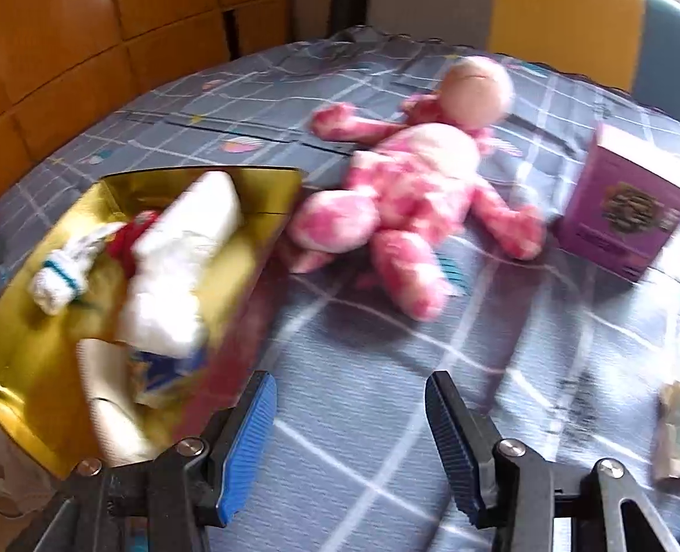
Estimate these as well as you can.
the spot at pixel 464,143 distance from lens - 25.7 cm
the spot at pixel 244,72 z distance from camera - 70.5 cm
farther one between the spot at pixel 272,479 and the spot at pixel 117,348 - the spot at pixel 117,348
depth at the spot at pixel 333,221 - 20.6 cm
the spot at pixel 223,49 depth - 101.4 cm
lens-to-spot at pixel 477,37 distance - 70.5 cm
